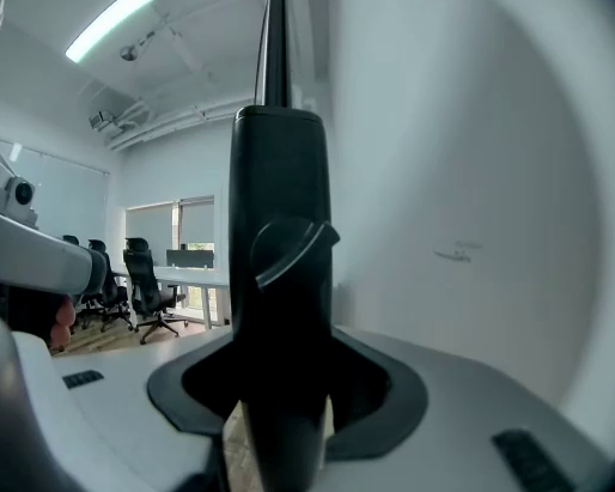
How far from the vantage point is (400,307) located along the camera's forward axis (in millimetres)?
508

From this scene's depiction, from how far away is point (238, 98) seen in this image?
158.5 centimetres

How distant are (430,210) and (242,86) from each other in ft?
9.068

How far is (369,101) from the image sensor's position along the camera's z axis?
65.1 cm

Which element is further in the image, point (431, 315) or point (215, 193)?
point (215, 193)

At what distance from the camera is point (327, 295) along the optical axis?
0.096 metres

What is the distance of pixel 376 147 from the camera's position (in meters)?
0.658

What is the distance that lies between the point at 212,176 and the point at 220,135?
22.78 inches

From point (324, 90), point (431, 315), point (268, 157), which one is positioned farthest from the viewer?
point (324, 90)

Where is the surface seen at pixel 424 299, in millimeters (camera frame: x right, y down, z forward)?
(284, 130, 399)

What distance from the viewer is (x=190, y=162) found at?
2.040 m

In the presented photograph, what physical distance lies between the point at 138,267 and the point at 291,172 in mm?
2120

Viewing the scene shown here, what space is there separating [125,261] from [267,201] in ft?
7.468

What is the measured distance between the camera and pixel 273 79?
89mm

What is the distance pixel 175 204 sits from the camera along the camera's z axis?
85.22 inches

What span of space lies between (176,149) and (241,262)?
10.057ft

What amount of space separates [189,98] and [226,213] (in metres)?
1.956

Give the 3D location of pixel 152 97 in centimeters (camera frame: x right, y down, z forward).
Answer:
(-233.7, -233.3, 168.5)

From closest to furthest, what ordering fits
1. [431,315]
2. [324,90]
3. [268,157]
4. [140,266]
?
[268,157]
[431,315]
[140,266]
[324,90]

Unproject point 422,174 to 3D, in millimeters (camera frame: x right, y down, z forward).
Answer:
(283, -170, 388)

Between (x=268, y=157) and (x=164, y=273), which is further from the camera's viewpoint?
(x=164, y=273)

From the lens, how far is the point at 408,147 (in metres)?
0.432
